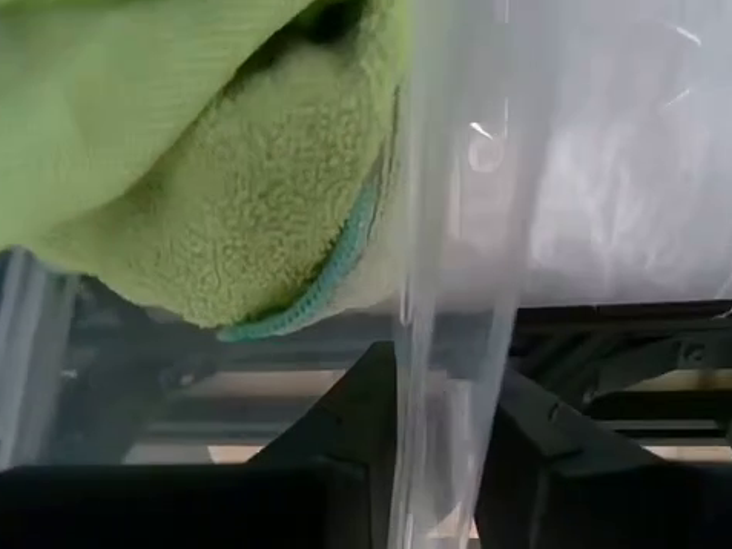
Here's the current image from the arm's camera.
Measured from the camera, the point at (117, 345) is 26.0 cm away.
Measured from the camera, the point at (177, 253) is 11.0 cm away.
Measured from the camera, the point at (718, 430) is 24.2 cm away.
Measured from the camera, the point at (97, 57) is 9.4 cm away.
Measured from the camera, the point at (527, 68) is 19.2 cm away.
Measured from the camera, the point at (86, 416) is 26.2 cm away.
